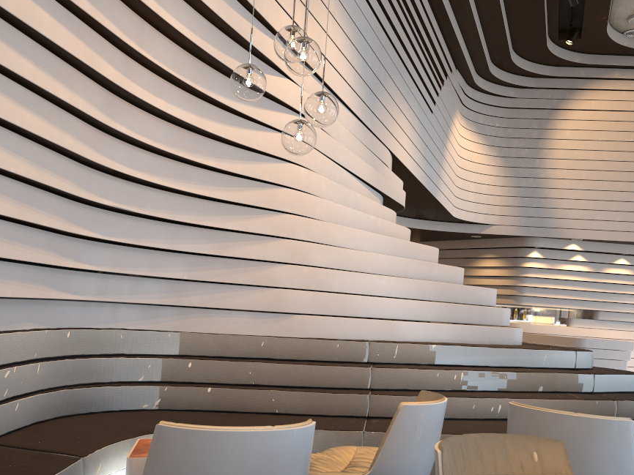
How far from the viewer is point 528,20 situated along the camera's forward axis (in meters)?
10.4

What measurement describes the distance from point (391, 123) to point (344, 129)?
1579mm

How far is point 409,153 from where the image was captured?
315 inches

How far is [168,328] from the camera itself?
435cm

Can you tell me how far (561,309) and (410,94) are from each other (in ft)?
23.5

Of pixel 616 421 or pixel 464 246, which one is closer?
pixel 616 421

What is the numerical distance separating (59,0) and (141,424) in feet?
7.44

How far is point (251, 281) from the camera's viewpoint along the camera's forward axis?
14.9ft

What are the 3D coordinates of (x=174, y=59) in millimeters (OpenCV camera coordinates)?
(-772, -958, 3631)

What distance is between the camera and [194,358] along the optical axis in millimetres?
4347

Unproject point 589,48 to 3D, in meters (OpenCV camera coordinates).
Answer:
(4.73, -3.25, 11.76)

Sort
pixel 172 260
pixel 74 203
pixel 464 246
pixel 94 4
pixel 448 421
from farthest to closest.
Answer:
1. pixel 464 246
2. pixel 448 421
3. pixel 172 260
4. pixel 74 203
5. pixel 94 4

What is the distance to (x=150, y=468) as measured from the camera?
1.94m

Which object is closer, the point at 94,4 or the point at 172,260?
the point at 94,4

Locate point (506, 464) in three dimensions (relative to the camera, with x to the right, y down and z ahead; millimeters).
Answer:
(625, 747, 2071)

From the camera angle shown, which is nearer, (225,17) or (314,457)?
(314,457)

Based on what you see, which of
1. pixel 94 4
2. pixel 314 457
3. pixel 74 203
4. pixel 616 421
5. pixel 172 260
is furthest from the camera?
pixel 172 260

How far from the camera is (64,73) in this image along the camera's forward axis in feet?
9.73

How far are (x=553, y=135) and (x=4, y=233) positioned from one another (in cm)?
1102

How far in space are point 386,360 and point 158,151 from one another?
2321mm

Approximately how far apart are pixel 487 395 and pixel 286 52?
3139mm

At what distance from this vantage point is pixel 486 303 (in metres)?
6.12

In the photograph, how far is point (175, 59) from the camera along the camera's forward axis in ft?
11.9
